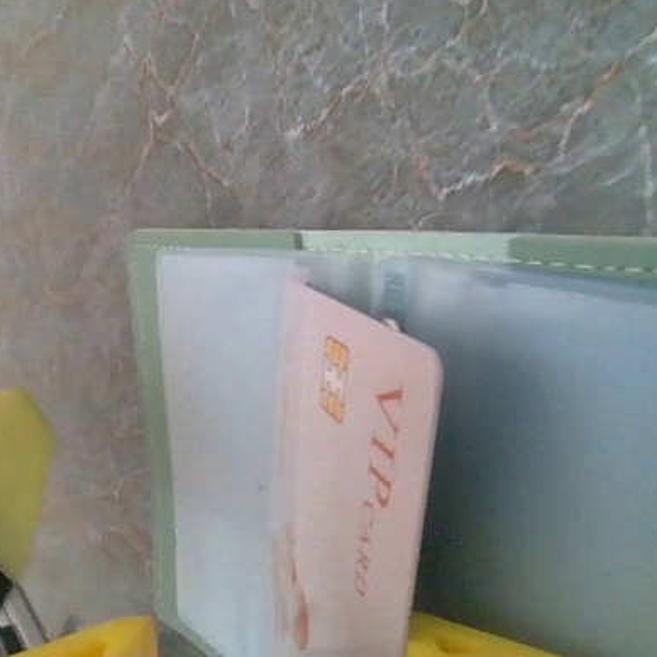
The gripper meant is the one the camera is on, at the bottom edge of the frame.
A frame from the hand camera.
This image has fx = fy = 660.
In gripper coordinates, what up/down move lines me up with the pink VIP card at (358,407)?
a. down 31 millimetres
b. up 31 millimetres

b. up 31 millimetres

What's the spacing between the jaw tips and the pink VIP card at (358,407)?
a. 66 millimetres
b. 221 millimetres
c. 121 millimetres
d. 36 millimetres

d. 36 millimetres

